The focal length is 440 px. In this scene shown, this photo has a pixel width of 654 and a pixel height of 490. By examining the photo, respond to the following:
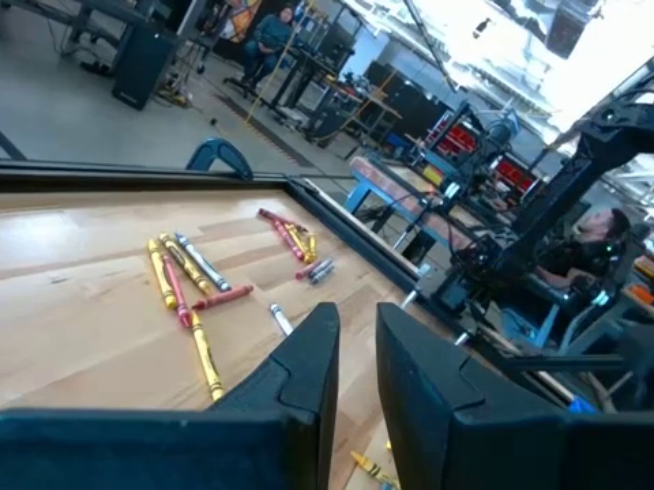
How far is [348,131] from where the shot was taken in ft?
15.31

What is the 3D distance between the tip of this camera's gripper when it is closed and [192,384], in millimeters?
249

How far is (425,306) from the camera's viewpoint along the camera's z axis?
750 mm

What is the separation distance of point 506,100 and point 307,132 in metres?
2.02

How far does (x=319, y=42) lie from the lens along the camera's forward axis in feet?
14.70

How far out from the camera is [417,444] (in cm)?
7.4

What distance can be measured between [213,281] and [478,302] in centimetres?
52.2

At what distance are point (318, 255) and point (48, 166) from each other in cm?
37.4

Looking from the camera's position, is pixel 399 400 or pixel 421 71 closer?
pixel 399 400

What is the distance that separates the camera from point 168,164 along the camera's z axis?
2.83 meters

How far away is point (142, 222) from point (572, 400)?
0.72 metres

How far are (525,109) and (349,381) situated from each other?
4.61 metres

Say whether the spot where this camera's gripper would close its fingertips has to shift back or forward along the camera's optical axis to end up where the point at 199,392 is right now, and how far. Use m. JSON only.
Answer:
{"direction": "forward", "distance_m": 0.207}

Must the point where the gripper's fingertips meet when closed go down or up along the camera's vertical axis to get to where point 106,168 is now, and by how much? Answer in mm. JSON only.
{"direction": "up", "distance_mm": 104}

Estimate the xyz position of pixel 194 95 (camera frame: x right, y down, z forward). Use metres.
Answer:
(-1.232, -1.381, 4.066)

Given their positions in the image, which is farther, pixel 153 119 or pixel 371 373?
pixel 153 119

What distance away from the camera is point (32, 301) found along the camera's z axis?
295 millimetres

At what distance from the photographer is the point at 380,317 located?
9.4 cm

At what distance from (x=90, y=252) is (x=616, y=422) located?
40.4cm

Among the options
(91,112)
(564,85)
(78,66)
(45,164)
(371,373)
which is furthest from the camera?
(564,85)

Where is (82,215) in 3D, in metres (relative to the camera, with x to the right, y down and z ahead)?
(-0.227, -0.027, 0.403)

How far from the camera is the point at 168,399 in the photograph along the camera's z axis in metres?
0.30

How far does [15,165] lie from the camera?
0.38 m

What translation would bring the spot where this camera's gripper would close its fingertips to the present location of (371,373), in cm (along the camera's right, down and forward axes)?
(4.0, 12.1, 37.1)

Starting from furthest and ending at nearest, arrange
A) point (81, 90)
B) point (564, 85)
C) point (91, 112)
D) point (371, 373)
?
point (564, 85) > point (81, 90) > point (91, 112) > point (371, 373)

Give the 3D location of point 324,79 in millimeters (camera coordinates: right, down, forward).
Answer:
(-23, -1695, 4527)

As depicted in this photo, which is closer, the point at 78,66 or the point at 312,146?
the point at 78,66
